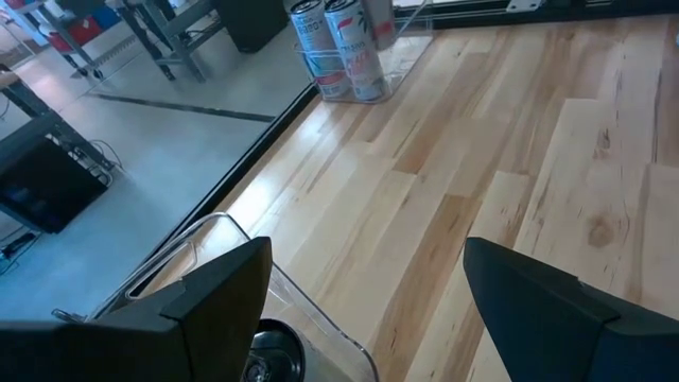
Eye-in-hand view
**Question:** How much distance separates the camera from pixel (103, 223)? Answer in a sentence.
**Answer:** The distance from the camera to pixel (103, 223) comes out to 2.4 meters.

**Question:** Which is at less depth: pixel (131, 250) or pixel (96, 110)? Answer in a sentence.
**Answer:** Of pixel (131, 250) and pixel (96, 110), the one in front from the camera's view is pixel (131, 250).

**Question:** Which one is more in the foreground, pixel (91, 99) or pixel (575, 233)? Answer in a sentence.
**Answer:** Measured from the camera, the closer of pixel (91, 99) and pixel (575, 233) is pixel (575, 233).

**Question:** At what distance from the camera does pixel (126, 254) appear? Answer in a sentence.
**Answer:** Measured from the camera, pixel (126, 254) is 2.1 meters away.

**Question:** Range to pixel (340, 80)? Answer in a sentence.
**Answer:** From the viewpoint of this photo, pixel (340, 80) is 0.6 meters away.

